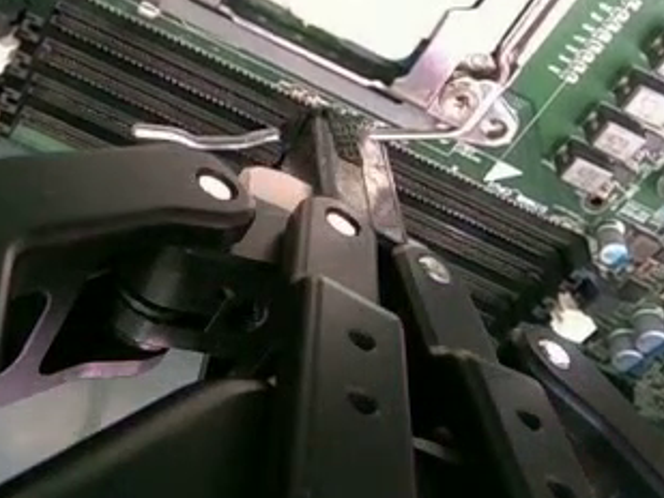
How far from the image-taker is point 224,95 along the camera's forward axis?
0.630 feet

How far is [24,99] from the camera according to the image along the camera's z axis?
191 millimetres

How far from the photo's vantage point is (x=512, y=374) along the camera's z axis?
4.26 inches

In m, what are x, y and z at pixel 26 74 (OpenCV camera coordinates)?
(-0.068, -0.039, 0.183)

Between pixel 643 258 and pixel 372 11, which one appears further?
pixel 643 258

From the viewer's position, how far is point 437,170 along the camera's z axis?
0.203m

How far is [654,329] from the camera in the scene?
0.728 feet

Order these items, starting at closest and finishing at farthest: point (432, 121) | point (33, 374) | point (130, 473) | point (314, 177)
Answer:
1. point (130, 473)
2. point (33, 374)
3. point (314, 177)
4. point (432, 121)

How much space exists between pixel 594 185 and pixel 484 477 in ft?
0.389

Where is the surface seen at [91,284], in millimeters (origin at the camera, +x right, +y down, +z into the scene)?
(-32, 5, 110)

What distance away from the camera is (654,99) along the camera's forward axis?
0.179m

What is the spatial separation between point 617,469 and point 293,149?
7.9 cm

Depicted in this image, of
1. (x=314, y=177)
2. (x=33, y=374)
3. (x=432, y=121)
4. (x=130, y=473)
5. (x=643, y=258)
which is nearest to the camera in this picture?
(x=130, y=473)

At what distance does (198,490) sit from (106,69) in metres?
0.135

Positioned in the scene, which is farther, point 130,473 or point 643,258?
point 643,258

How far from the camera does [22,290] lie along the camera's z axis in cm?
8.9

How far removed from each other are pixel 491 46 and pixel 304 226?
0.254ft

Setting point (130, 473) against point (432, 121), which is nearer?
point (130, 473)

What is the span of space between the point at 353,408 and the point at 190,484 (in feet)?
0.058

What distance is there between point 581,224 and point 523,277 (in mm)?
19

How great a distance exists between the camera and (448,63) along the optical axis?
0.579ft

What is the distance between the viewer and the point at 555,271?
0.690 feet

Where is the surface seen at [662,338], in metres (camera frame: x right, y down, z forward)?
(0.083, 0.022, 0.222)
